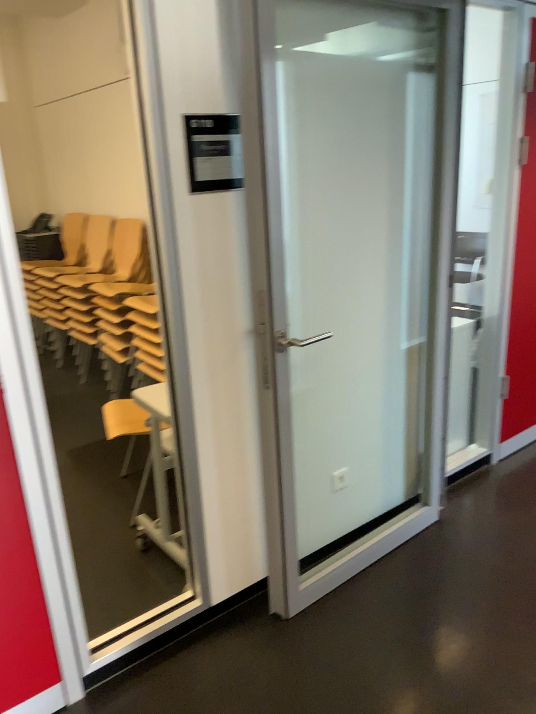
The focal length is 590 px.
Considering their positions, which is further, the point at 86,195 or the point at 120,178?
the point at 86,195

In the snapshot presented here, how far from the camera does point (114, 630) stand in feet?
6.50

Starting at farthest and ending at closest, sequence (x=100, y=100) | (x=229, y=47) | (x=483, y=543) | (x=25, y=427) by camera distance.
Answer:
(x=100, y=100) > (x=483, y=543) > (x=229, y=47) > (x=25, y=427)

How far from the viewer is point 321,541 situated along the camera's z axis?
2.41 metres

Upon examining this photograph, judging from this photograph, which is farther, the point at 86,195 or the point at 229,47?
the point at 86,195

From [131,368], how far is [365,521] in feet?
5.49

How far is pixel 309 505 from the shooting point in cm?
235

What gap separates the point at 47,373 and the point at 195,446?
190cm

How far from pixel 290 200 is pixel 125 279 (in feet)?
7.43

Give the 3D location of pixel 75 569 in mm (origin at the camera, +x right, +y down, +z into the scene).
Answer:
(-791, 909, 2455)

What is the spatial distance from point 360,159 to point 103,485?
6.80 ft

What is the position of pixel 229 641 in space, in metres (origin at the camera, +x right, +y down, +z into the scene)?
(-0.13, 1.01, 2.06)

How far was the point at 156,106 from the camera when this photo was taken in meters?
1.63

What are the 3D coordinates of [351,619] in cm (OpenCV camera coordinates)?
(30, 96, 212)

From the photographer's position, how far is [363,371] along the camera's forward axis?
240cm

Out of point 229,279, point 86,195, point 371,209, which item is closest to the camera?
point 229,279

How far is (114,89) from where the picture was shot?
13.5 ft

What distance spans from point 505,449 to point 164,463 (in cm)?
191

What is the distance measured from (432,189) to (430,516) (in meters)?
1.42

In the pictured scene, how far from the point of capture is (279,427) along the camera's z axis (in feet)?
6.52

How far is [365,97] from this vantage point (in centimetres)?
209

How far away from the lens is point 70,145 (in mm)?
4660

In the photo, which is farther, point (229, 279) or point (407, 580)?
point (407, 580)
